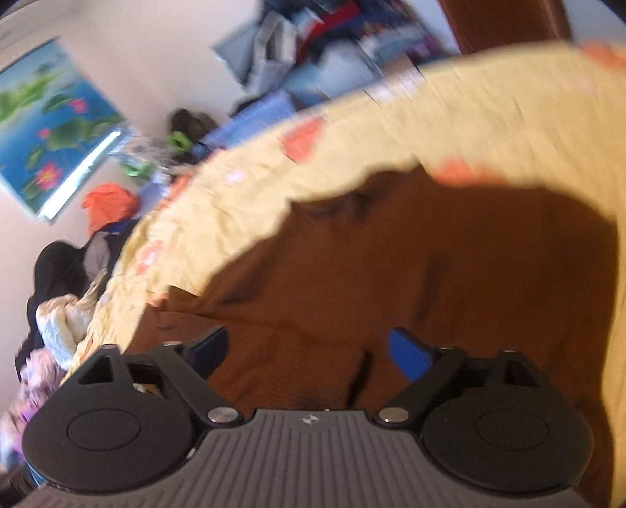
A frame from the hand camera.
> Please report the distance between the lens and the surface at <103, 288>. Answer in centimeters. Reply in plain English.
The depth is 67.0 cm.
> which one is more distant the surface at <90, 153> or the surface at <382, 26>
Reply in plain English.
The surface at <90, 153>, it's more distant.
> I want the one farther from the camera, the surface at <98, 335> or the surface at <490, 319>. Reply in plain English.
That would be the surface at <98, 335>.
